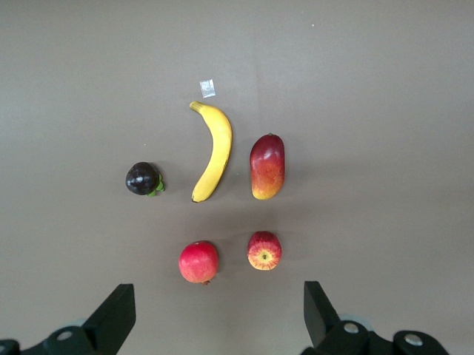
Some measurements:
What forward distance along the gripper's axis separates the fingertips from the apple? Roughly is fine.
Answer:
0.37 metres.
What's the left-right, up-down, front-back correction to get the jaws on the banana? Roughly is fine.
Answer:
0.03 metres to the left, 0.08 metres up and 0.37 metres forward.
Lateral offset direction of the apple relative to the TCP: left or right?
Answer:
Right.
